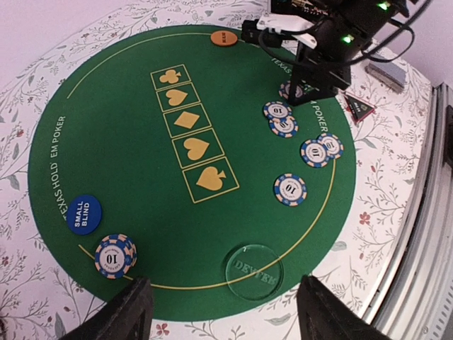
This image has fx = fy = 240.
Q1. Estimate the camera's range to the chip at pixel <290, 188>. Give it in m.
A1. Approximately 0.278 m.

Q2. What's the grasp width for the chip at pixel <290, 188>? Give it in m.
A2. Approximately 0.041 m.

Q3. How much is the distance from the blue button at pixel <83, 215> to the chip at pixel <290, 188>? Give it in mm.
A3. Approximately 245 mm.

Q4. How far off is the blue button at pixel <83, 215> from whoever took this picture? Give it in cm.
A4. Approximately 24.3 cm.

